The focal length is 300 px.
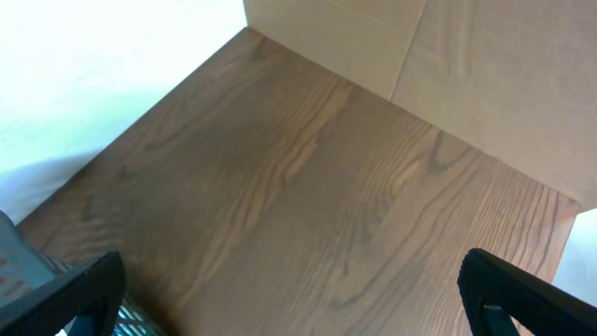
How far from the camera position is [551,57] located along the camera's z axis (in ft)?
1.297

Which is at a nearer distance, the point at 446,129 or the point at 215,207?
the point at 215,207

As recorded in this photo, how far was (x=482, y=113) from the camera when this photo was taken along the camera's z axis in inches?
20.62

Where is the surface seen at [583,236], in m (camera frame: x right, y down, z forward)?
(0.495, 0.120, 0.517)

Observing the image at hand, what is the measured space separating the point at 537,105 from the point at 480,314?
502 millimetres

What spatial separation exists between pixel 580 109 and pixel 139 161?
744 millimetres

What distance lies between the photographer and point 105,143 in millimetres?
624

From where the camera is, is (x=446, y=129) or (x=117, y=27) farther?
(x=446, y=129)

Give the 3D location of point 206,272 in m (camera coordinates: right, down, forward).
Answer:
(-0.151, 0.179, 0.512)

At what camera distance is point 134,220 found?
0.556 metres

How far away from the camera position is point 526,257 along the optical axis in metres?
0.504

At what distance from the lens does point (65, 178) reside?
0.592 metres

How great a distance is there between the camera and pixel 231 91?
68.1 cm

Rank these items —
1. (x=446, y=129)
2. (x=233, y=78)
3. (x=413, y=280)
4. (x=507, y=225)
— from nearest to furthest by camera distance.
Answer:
(x=413, y=280) → (x=507, y=225) → (x=446, y=129) → (x=233, y=78)

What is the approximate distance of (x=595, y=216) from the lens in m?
0.528

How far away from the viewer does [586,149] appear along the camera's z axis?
45.7cm

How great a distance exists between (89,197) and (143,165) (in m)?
0.114

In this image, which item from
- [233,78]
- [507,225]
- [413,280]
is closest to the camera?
[413,280]

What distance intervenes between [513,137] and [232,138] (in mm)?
519

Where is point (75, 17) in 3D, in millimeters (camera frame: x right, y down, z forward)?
(-333, -225, 452)

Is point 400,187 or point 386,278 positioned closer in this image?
point 386,278

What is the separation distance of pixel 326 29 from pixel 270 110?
200mm

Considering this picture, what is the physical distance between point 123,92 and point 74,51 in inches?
4.76
